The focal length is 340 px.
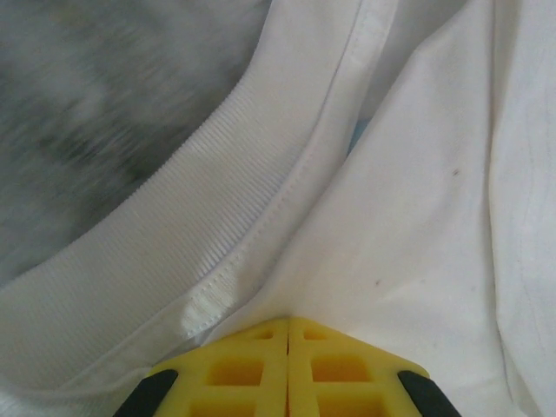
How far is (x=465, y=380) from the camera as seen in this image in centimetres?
13.1

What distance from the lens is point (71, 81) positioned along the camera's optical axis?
0.070m

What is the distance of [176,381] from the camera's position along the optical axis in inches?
2.38

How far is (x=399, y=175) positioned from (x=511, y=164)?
4.8 centimetres

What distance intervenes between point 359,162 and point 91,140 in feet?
0.240

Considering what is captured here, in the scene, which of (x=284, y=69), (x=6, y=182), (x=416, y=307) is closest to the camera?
(x=6, y=182)

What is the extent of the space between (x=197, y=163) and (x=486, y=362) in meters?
0.134

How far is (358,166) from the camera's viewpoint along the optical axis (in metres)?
0.106

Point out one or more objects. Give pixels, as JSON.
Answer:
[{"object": "ribbed band", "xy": [175, 261]}]

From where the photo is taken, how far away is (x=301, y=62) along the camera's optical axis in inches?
3.69

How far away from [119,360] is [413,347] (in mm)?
96

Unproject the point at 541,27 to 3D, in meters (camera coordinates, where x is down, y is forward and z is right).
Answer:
(-0.066, 0.123, 0.094)

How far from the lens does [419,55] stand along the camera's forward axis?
0.109 m

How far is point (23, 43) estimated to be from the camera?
0.218 feet

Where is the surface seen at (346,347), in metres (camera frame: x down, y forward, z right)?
(0.030, 0.072, 0.014)

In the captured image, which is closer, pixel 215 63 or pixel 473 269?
pixel 215 63

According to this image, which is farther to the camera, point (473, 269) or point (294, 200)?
point (473, 269)

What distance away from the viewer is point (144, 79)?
75 mm
